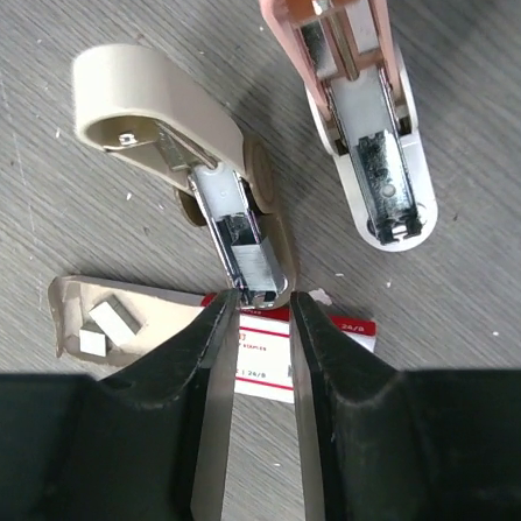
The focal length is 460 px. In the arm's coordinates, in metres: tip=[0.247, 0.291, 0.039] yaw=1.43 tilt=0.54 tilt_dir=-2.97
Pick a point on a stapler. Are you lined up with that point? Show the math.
Stapler: at (324, 8)
Spot straight below the gripper: (269, 287)
Gap right in the image ≈ 0.020 m
Gap up in the image ≈ 0.081 m
Image right, in the arm's axes = (cos(yaw), sin(yaw)) = (cos(1.43), sin(1.43)) = (0.140, 0.990)
Image up, in the arm's axes = (-sin(yaw), cos(yaw)) = (-0.990, 0.140)
Move = gap right × image right + gap up × image up = 0.020 × (0.140, 0.990) + 0.081 × (-0.990, 0.140) = (-0.077, 0.031) m
Target = tip + move = (0.247, 0.291) + (-0.077, 0.031) = (0.170, 0.322) m
Length of the move = √((-0.077)² + 0.031²) = 0.083 m
Lined up (within 0.02 m)? 0.083 ≥ 0.02, so no
